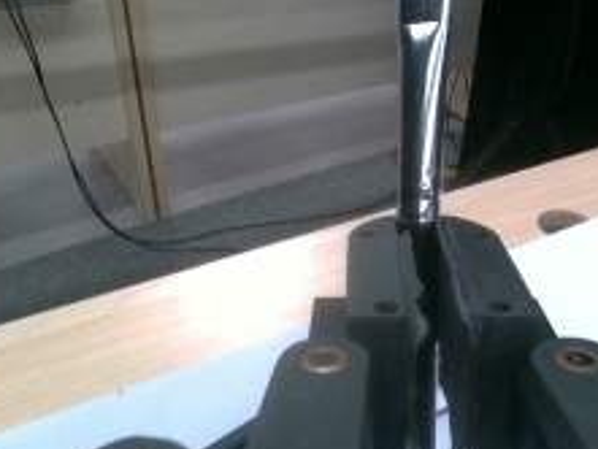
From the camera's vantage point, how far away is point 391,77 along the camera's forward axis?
5.783 feet

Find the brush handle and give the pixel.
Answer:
[420, 109]

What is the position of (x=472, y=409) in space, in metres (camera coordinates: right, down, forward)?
(0.024, 0.026, 0.079)

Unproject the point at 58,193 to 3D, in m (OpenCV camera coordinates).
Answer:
(-0.650, -0.084, 1.682)

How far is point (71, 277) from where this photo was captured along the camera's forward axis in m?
1.42

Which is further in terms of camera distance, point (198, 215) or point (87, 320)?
point (198, 215)

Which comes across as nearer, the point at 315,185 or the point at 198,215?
the point at 198,215

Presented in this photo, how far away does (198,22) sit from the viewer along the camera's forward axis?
1386 millimetres

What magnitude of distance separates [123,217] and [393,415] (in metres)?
1.61

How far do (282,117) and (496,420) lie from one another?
2.02m

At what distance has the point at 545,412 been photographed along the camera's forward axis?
63 mm

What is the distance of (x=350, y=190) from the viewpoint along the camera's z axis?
1749mm

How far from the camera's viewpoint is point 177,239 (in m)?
1.54

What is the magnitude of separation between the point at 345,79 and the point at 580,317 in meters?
1.42

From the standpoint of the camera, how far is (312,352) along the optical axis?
7.1 cm

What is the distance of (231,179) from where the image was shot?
174.3cm

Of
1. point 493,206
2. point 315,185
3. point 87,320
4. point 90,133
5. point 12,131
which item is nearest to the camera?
point 87,320
